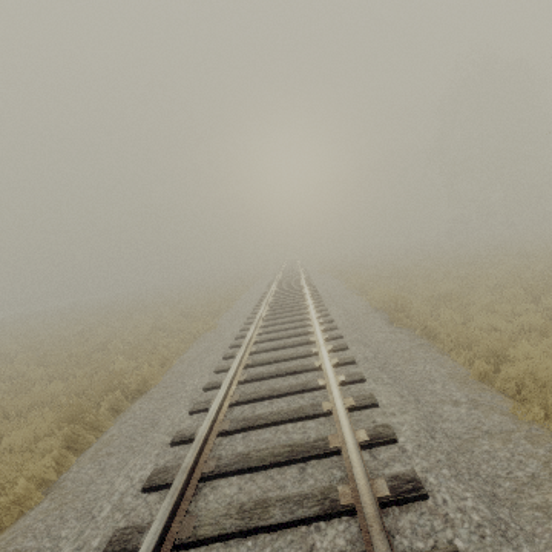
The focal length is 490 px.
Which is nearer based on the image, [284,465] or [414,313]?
[284,465]

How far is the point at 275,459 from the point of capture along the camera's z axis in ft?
15.9

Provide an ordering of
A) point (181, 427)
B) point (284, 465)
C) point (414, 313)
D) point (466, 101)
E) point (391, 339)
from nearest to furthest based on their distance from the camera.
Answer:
point (284, 465), point (181, 427), point (391, 339), point (414, 313), point (466, 101)

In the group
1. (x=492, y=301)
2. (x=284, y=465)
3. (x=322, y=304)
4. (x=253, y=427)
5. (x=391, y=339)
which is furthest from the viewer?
(x=322, y=304)

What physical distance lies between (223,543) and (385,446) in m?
1.79

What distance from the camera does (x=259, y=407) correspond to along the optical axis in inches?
265

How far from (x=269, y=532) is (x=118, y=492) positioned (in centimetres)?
200

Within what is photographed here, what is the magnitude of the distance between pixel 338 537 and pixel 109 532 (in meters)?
1.99

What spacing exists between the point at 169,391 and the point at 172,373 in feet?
5.12

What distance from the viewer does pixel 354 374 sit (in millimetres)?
7135

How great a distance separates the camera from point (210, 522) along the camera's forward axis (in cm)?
394

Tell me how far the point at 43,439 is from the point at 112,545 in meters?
4.57

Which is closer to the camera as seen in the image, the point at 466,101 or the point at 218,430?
the point at 218,430

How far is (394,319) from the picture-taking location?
1204 cm

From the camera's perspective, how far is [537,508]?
345cm

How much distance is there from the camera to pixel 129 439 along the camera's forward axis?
6977 mm

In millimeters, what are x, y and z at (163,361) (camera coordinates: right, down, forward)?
(-2574, 2031, 12087)

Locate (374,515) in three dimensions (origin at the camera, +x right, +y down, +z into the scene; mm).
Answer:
(674, 1599, 3193)

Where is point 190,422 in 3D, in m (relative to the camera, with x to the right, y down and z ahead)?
(-1.07, 1.94, 6.67)

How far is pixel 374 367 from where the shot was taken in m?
7.60

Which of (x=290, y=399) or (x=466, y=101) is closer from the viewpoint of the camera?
(x=290, y=399)

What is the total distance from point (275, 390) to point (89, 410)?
9.97 feet

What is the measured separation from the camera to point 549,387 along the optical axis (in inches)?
224
